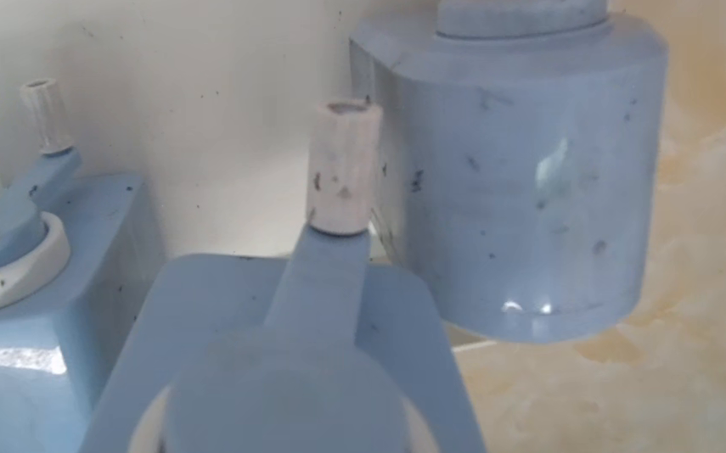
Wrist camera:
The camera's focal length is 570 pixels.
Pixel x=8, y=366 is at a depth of 123 millimetres.
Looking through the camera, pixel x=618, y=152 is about 116 millimetres away.
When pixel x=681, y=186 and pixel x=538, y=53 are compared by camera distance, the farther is pixel x=681, y=186.
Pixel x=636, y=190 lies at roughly 123 millimetres from the camera.
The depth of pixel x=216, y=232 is 203 millimetres.
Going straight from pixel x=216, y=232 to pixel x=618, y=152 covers 135 millimetres.
